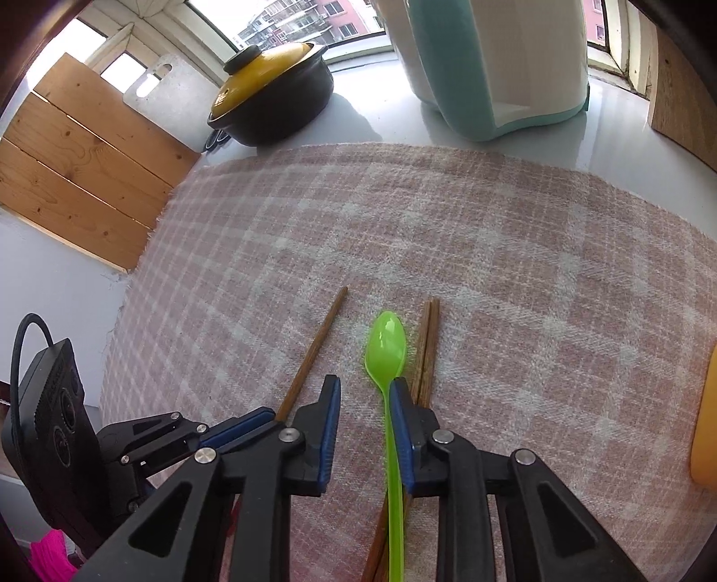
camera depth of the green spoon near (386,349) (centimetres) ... 13.8
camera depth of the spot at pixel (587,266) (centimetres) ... 11.0
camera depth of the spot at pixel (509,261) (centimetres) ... 13.1
